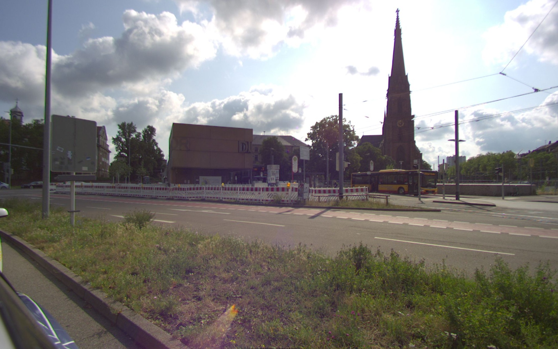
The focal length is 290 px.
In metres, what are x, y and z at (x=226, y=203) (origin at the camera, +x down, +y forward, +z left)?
(2.03, 20.16, 3.34)

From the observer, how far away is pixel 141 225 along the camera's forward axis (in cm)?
869

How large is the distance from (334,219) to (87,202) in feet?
66.7

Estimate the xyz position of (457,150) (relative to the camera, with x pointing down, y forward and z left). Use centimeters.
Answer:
(-179, 2344, -1481)

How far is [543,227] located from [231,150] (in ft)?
92.2

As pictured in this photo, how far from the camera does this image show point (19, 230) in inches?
297

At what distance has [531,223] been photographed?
10660 millimetres

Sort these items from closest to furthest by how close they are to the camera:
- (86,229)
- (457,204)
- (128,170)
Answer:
1. (86,229)
2. (457,204)
3. (128,170)

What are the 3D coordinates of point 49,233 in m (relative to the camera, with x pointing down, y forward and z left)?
(1.38, 6.88, 5.35)

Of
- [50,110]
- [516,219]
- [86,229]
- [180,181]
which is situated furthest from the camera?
[180,181]

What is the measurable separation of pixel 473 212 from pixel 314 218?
9.38 meters

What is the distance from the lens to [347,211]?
14.1 meters

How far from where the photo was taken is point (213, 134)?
33.0 meters

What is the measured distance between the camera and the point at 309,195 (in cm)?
1804

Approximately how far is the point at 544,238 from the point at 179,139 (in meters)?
30.0

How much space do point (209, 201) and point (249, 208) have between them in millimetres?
6771

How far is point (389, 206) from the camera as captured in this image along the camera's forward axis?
1704 centimetres

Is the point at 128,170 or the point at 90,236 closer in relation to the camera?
the point at 90,236

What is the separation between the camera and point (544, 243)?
7218 millimetres

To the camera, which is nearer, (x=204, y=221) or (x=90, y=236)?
(x=90, y=236)

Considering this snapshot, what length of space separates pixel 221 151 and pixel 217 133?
2061 mm

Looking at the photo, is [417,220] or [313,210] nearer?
[417,220]

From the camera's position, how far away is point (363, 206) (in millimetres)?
16489
